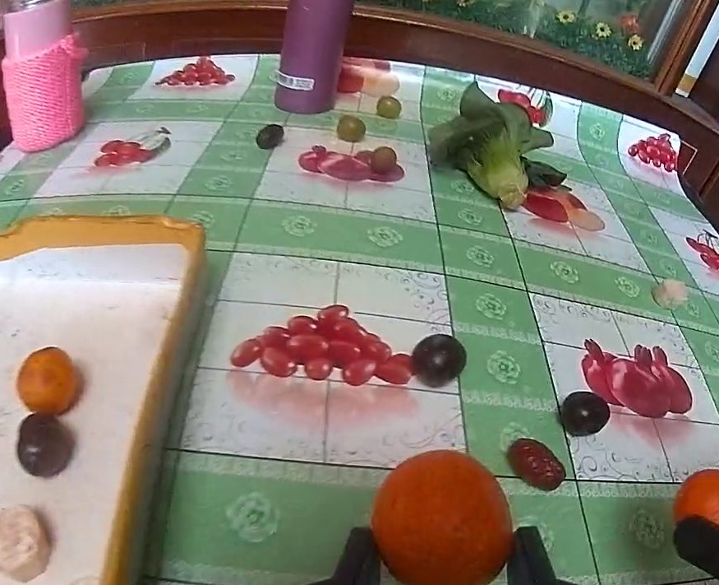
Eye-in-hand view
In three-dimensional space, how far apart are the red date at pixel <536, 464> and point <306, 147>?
33 cm.
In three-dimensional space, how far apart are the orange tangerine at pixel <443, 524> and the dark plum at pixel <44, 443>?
18 cm.
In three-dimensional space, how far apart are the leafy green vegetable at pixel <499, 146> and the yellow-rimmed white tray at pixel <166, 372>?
32 cm.
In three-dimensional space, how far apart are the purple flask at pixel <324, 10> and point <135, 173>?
22 cm.
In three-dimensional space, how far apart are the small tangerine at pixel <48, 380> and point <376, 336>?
17 cm.
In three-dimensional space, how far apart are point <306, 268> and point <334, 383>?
9 cm.
